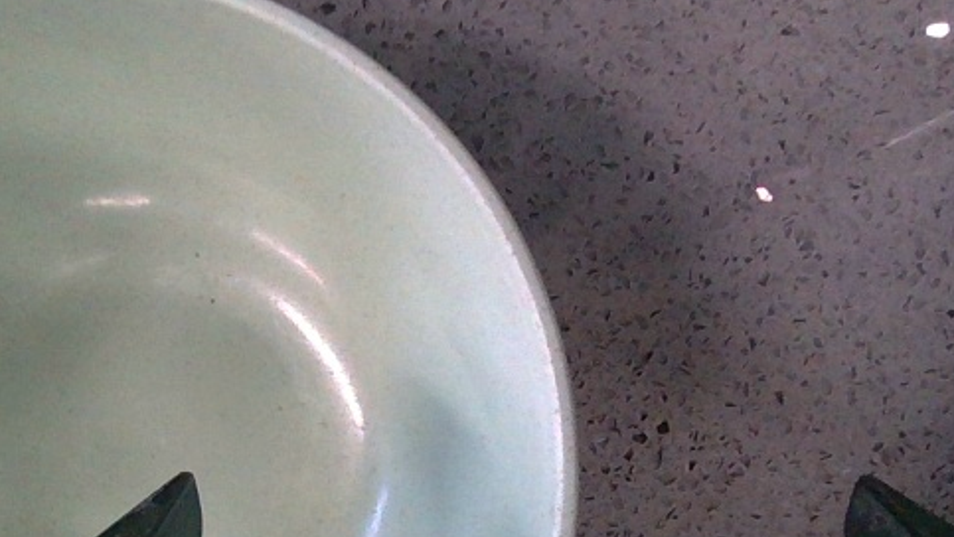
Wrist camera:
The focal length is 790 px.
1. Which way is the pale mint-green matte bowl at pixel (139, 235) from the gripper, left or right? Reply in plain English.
The pale mint-green matte bowl at pixel (139, 235) lies to the gripper's left.
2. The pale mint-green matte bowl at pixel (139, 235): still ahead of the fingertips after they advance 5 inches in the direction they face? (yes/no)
No
